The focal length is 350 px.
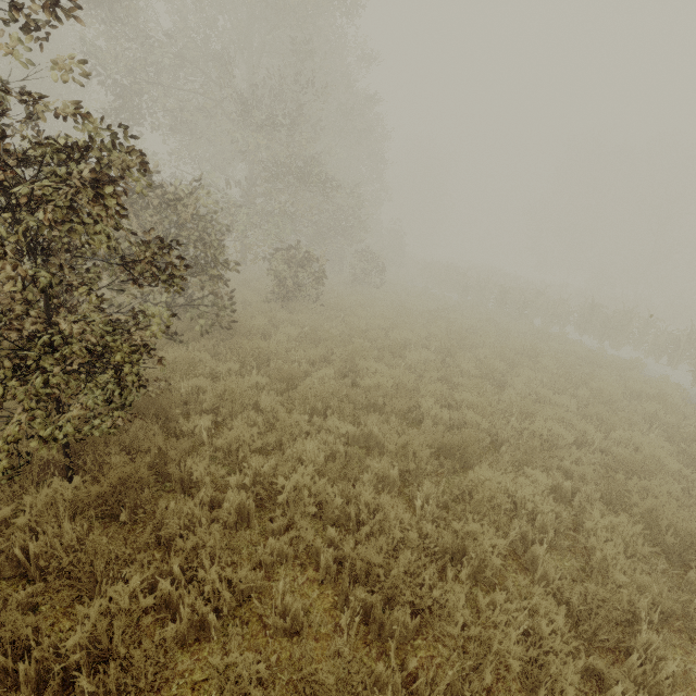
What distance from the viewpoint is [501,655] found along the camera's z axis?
8.32 ft

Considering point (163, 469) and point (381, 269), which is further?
point (381, 269)

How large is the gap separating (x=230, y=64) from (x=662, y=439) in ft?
52.7

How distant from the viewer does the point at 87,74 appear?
2426 millimetres

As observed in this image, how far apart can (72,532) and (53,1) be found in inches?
159

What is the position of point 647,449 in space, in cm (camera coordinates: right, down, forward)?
(488, 166, 567)

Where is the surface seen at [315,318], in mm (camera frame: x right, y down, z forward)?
(-1067, -995, 11578)

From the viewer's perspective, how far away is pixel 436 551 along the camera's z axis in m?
3.75

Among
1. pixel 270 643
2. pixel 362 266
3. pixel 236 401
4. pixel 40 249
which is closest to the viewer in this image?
pixel 270 643

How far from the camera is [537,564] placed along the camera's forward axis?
12.3ft

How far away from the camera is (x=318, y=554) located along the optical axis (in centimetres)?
356

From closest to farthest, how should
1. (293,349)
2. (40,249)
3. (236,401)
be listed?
(40,249), (236,401), (293,349)

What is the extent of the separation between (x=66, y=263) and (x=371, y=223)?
87.0 ft

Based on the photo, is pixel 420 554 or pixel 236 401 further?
pixel 236 401

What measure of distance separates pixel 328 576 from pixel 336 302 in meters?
10.2

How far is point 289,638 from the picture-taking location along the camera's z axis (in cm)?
286

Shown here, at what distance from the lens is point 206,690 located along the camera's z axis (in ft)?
8.14

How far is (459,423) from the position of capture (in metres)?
6.38

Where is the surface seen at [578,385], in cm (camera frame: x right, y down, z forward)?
(599, 98, 907)

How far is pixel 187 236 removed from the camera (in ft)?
25.8

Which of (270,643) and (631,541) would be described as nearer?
(270,643)
